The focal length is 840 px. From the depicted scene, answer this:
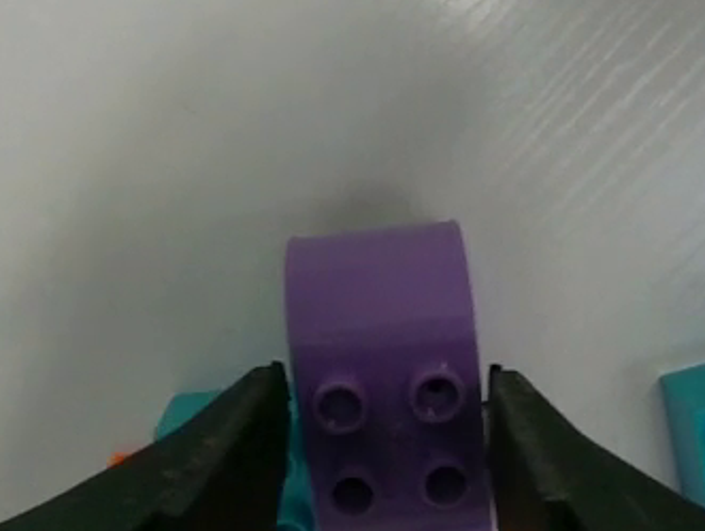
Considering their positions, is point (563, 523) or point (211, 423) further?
point (211, 423)

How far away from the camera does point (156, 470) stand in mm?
99

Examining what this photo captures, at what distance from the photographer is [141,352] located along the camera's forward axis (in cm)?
17.7

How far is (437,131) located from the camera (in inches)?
6.44

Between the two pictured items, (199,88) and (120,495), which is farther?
(199,88)

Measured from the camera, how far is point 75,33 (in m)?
0.161

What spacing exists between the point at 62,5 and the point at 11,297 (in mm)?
59

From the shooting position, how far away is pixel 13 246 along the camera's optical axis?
0.564ft

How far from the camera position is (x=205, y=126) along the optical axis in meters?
0.165

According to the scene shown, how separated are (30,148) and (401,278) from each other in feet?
0.260

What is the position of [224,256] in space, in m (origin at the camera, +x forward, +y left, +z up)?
(0.171, 0.025, 0.002)

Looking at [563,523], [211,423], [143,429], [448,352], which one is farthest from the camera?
[143,429]

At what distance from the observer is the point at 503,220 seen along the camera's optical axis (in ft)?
0.550

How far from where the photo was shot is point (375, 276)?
140 millimetres

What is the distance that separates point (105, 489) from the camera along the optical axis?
9.3 centimetres

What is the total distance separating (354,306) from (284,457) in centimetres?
3.3

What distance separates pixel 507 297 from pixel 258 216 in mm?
54

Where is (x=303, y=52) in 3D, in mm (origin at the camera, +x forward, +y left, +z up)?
(160, 9, 40)

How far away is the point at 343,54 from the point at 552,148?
0.147ft

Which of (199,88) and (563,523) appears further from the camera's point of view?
(199,88)

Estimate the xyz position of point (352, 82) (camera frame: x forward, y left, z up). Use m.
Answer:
(0.162, 0.000, 0.035)

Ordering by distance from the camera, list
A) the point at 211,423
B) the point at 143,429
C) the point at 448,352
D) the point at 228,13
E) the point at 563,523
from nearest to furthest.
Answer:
the point at 563,523, the point at 211,423, the point at 448,352, the point at 228,13, the point at 143,429
